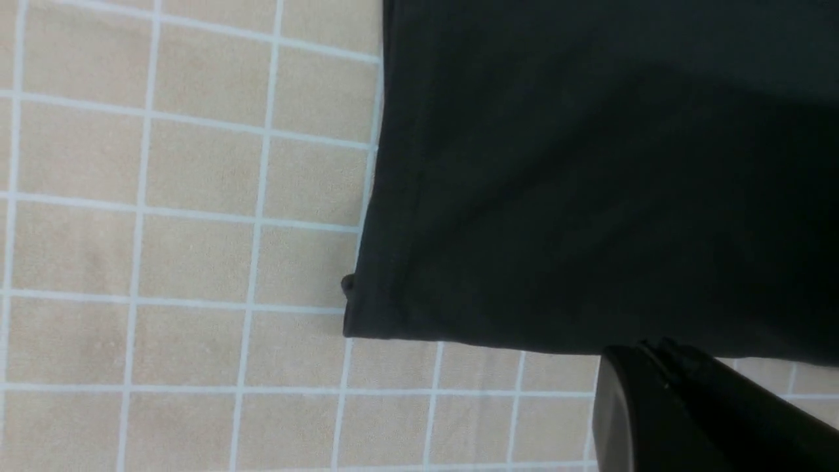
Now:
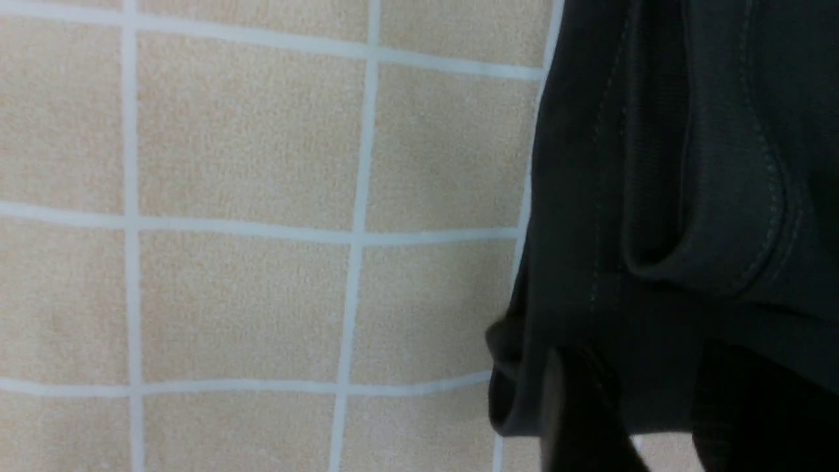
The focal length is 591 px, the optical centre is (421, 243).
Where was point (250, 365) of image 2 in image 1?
[189, 301]
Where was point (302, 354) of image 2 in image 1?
[220, 297]
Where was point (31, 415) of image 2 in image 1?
[61, 322]
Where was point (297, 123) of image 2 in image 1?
[222, 167]
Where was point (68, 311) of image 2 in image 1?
[90, 262]
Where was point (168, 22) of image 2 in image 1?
[159, 116]
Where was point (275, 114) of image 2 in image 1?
[211, 162]
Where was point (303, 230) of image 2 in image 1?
[223, 224]
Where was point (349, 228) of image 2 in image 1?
[249, 224]
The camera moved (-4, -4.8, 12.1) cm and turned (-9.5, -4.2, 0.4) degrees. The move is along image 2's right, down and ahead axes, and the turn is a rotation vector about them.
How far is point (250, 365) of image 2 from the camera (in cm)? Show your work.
Same point in image 1: (189, 301)
Lens distortion: small
Without the rotation = (189, 301) rotated by (9.5, 4.2, -0.4) degrees = (238, 204)
Parallax in y = 204 - 365 = -161 px
Pixels from centre = 204 - 243 = -39 px
Depth = (focal length × move down - pixels from centre × move ahead) / parallax = (591 × (-4.8) - (-39) × 12.1) / (-161) = (-2836.8 - (-471.9)) / (-161) = -2364.9 / (-161) = 14.7 cm
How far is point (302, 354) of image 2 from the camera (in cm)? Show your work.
Same point in image 1: (220, 297)
Lens distortion: small
Without the rotation = (220, 297) rotated by (9.5, 4.2, -0.4) degrees = (268, 200)
Parallax in y = 200 - 354 = -154 px
Pixels from centre = 200 - 243 = -43 px
Depth = (focal length × move down - pixels from centre × move ahead) / parallax = (591 × (-4.8) - (-43) × 12.1) / (-154) = (-2836.8 - (-520.3)) / (-154) = -2316.5 / (-154) = 15.0 cm
